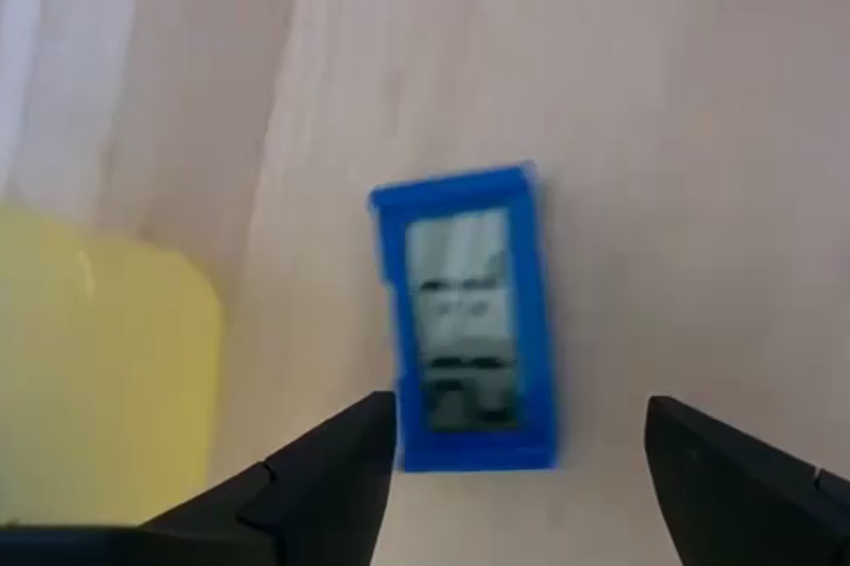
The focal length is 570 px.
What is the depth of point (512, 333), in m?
0.119
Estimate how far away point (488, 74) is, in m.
0.130
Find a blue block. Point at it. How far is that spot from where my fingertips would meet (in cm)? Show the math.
Where the fingertips would meet: pixel (518, 418), depth ~ 11.0 cm
Blue block: pixel (465, 347), depth ~ 12.1 cm
Forward = object depth - fingertip depth = 12.1 - 11.0 = 1.1 cm
Right of the fingertips ~ -1.0 cm
Down from the fingertips ~ -1.3 cm
Total distance = sqrt(forward**2 + right**2 + down**2) = sqrt(1.1**2 + (-1.0)**2 + (-1.3)**2) = 2.0 cm
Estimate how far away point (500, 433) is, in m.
0.120
